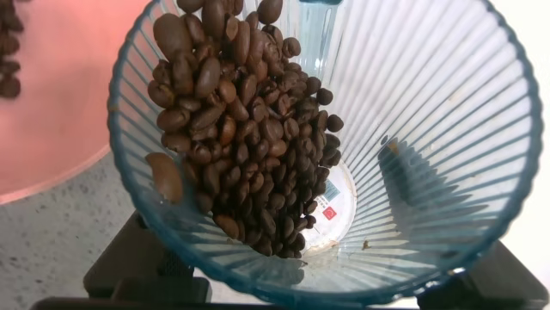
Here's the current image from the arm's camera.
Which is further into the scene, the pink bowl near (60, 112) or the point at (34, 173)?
the pink bowl near (60, 112)
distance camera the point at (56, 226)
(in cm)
16.5 centimeters
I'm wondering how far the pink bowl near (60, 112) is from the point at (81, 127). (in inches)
0.7 inches
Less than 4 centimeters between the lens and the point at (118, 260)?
no
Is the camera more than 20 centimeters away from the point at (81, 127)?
no
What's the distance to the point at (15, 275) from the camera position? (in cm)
14.9 centimeters
